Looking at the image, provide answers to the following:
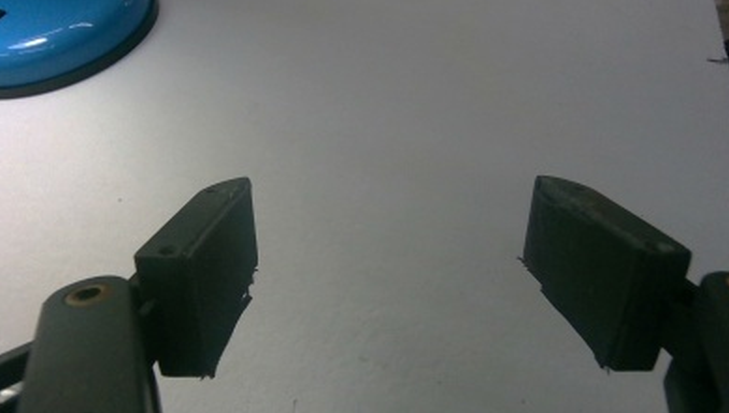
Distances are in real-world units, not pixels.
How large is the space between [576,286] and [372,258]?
9.7 centimetres

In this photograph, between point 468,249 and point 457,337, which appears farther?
point 468,249

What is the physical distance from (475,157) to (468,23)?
0.372 feet

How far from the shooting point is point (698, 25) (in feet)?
0.835

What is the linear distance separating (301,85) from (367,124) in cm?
4.9

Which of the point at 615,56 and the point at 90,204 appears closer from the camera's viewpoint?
the point at 90,204

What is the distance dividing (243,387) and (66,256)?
10.3cm

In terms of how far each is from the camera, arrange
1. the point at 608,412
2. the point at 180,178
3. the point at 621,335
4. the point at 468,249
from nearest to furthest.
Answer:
1. the point at 621,335
2. the point at 608,412
3. the point at 468,249
4. the point at 180,178

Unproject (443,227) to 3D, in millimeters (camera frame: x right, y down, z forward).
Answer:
(35, 9, 179)

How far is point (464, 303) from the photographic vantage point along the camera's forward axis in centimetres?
15.9

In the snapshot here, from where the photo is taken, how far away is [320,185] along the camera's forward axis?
193 mm

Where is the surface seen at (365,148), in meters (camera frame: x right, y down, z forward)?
(0.000, -0.029, 0.205)

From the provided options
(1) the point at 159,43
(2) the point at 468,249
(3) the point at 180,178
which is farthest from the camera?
(1) the point at 159,43

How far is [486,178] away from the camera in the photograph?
19.3 centimetres

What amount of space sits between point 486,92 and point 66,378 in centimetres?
22.1

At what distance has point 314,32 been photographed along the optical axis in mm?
261

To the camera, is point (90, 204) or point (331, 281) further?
point (90, 204)

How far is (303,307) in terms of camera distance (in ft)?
0.526

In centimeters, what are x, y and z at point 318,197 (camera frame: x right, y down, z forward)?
(-2.1, -0.4, 18.9)

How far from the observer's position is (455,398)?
0.141 metres

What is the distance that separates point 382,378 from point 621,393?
8.3 cm

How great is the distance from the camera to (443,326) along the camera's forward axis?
155 millimetres

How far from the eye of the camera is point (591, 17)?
26.2 centimetres
